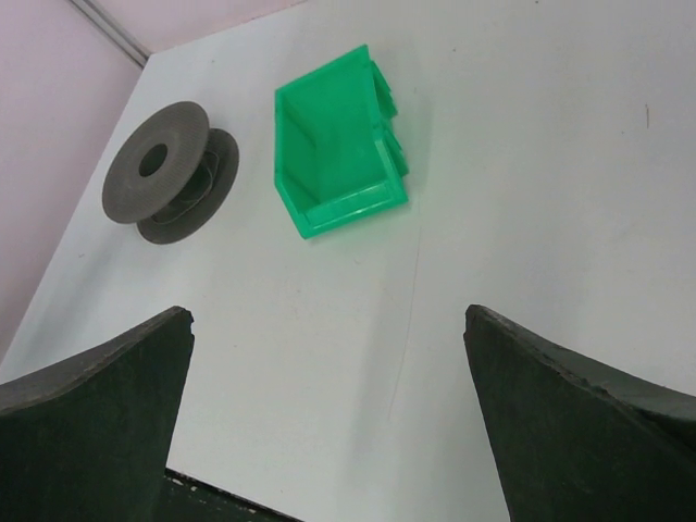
1. Roughly how far is the surface at 359,422 from the bin at 342,207 in the actual scene?
A. 4 in
B. 8 in
C. 16 in
B
2. how far away is the spool at 157,163 from the camera in this shot
A. 230 in
B. 26 in
C. 111 in
D. 53 in
B
3. camera to the bin at 342,207 distance pls
A. 30 in
B. 11 in
C. 49 in
D. 19 in
D
4. From the camera's point of view, is the surface at 108,23 or the surface at 686,34 farther away?
A. the surface at 108,23
B. the surface at 686,34
A
5. Give me the depth of the surface at 356,390.
A. 29 in
B. 17 in
B
6. Depth of the surface at 283,263 from the viewer?
A. 12 in
B. 21 in
B
